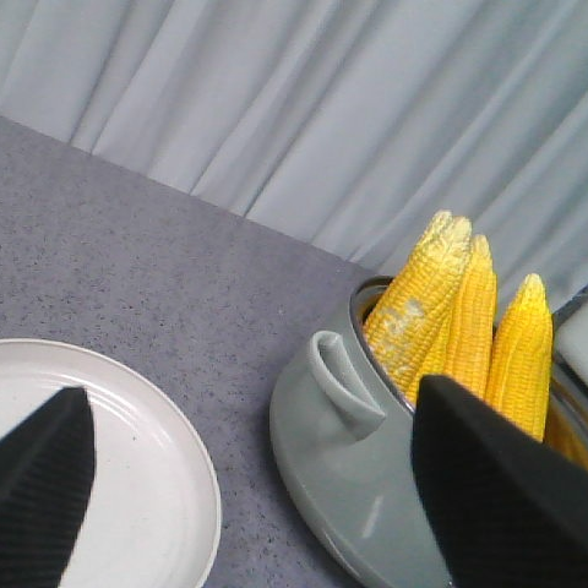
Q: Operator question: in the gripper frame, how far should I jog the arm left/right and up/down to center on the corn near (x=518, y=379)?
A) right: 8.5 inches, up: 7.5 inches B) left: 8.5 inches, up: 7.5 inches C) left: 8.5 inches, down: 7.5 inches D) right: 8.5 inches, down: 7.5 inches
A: D)
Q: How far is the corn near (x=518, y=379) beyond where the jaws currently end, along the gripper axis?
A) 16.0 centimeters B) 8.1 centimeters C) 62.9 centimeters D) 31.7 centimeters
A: D)
